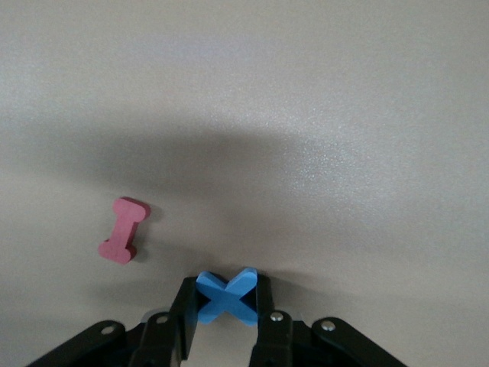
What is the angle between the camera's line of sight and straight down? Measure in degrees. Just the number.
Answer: 6
